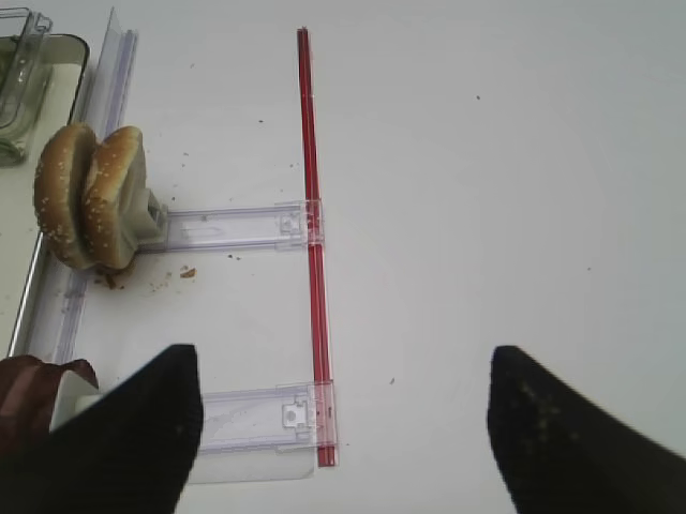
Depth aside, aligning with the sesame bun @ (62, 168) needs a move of 0.16 m left and 0.00 m up.
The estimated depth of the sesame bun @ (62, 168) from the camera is 0.30 m.
